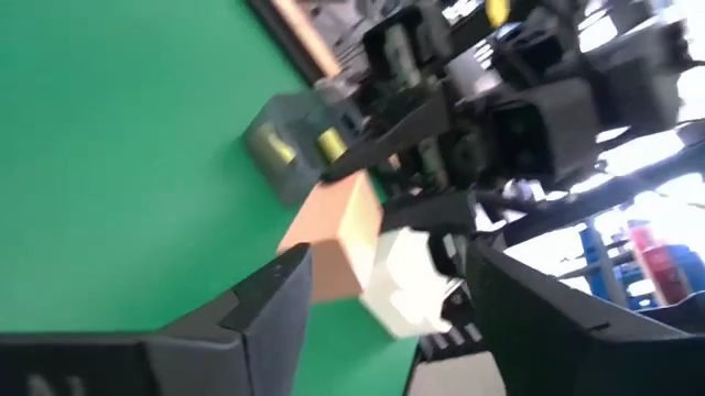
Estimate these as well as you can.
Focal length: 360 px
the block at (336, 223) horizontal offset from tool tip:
Left 2 cm
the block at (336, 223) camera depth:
15 cm
